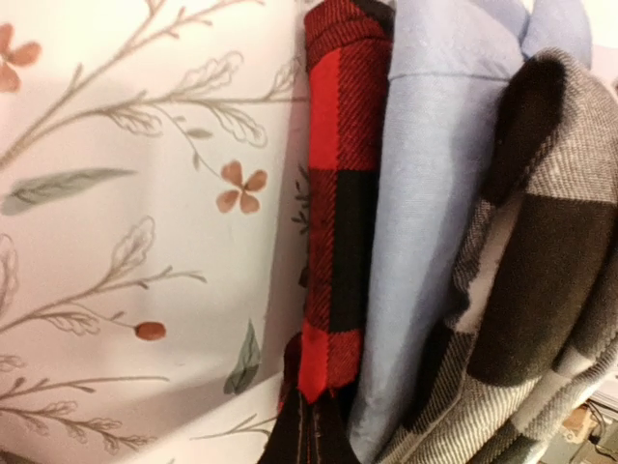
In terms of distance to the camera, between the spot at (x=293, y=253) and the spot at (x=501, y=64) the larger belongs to the spot at (x=293, y=253).
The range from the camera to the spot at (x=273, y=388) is 10.4 cm.
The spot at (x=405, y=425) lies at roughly 7.6 cm from the camera.
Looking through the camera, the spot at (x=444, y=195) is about 6.6 cm away.
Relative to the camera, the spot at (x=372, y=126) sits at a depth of 7.4 cm.
